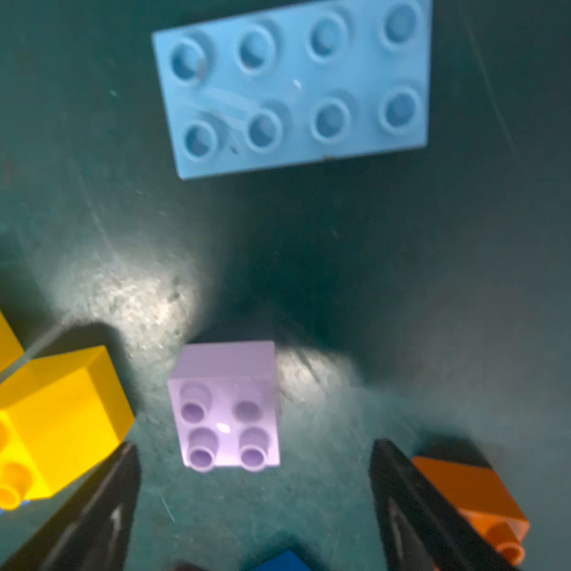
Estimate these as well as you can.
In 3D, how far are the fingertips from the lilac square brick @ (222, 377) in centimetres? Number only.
2.8
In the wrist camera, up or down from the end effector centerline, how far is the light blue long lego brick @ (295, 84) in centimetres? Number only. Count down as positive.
-9.3
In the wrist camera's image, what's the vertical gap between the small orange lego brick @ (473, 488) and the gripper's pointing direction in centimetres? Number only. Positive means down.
+1.8
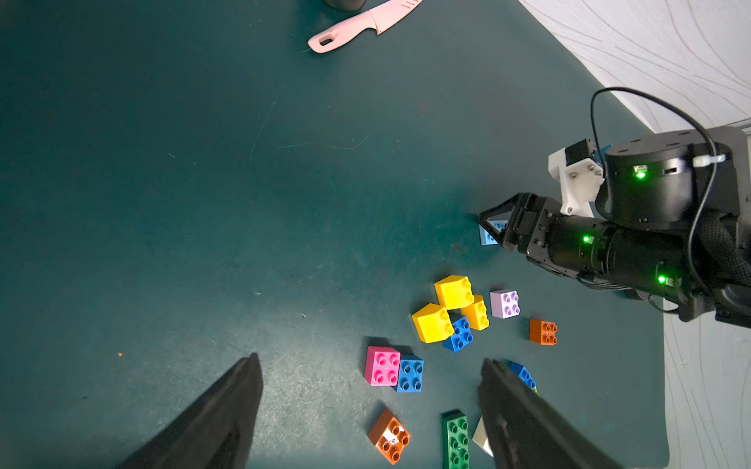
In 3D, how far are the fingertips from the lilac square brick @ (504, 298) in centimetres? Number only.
32.3
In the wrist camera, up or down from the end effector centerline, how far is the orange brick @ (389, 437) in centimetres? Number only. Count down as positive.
+21.6
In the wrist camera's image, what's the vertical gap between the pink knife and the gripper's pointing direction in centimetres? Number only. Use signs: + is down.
-16.3
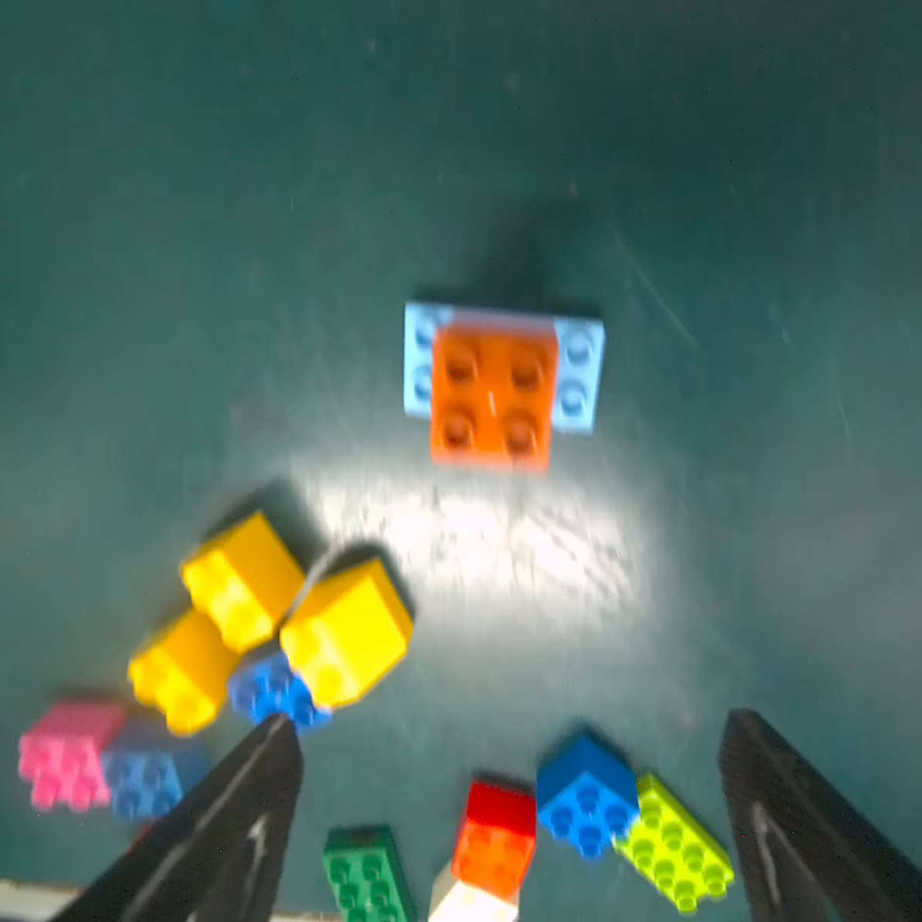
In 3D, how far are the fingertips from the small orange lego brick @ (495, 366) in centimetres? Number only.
8.4
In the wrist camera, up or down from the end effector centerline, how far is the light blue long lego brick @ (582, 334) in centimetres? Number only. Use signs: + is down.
-4.6
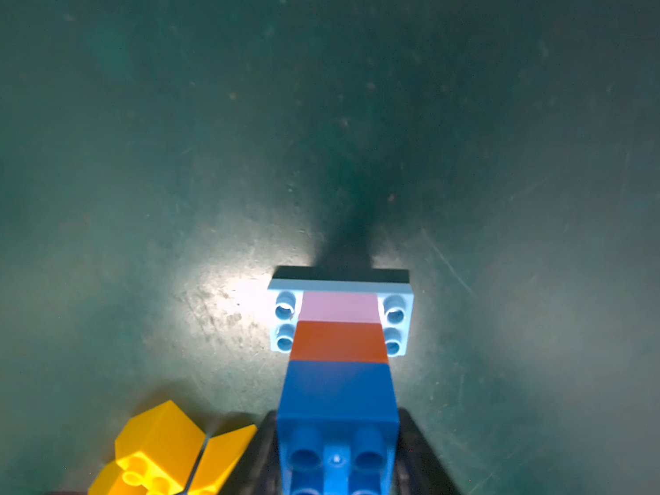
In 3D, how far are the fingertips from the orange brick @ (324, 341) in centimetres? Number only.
2.6
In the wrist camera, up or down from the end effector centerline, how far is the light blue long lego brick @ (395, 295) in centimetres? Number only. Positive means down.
-1.9
